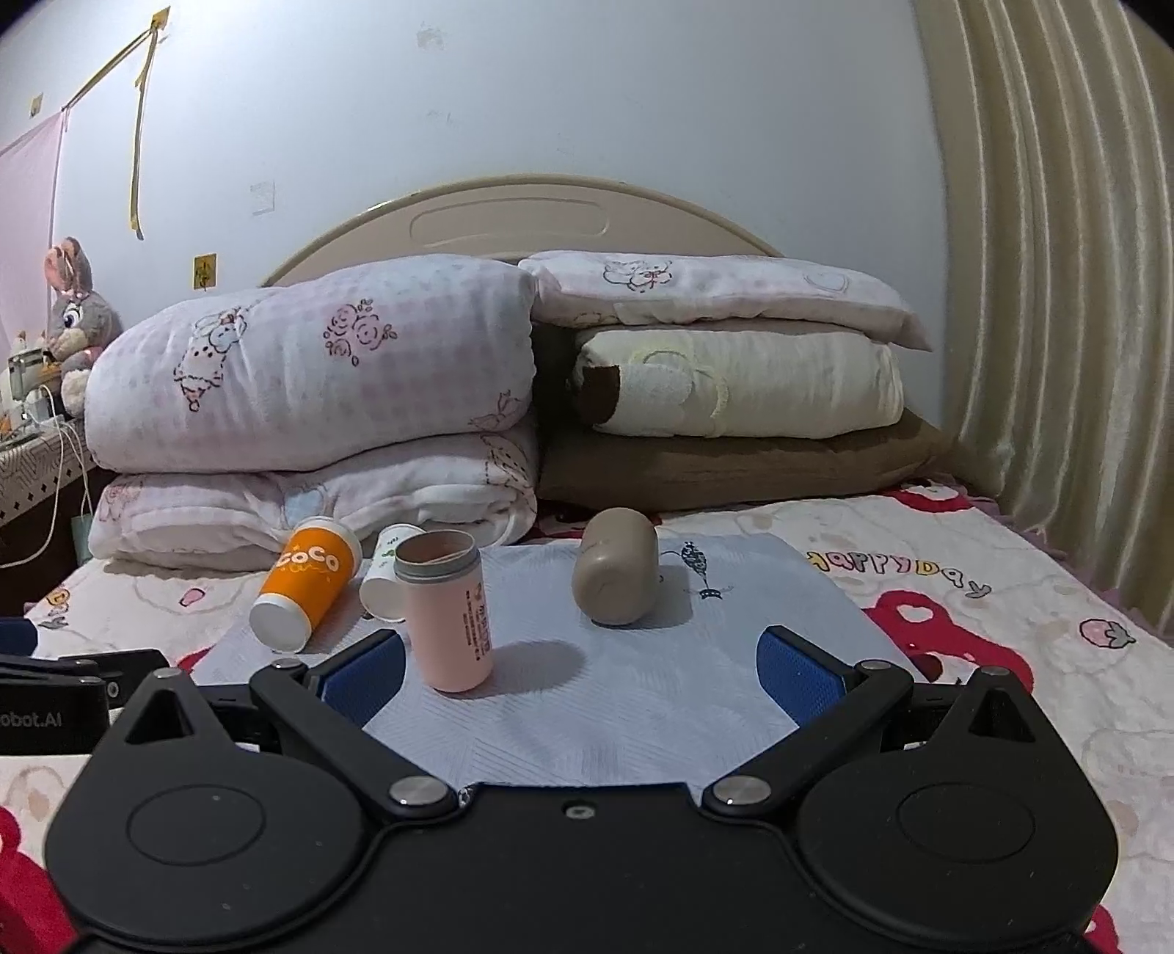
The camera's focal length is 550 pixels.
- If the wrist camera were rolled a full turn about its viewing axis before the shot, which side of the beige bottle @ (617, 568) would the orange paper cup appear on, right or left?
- Left.
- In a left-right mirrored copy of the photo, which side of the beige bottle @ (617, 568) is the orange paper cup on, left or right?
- Right.
